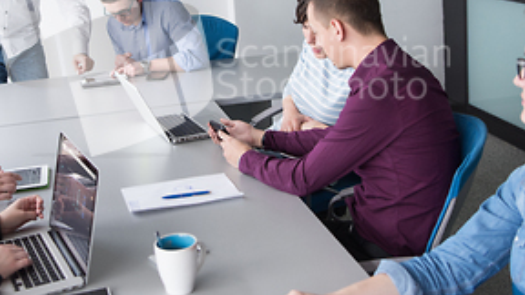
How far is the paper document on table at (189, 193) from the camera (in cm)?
185.5
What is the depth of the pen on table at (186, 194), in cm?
183.3
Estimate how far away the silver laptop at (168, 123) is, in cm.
238.9
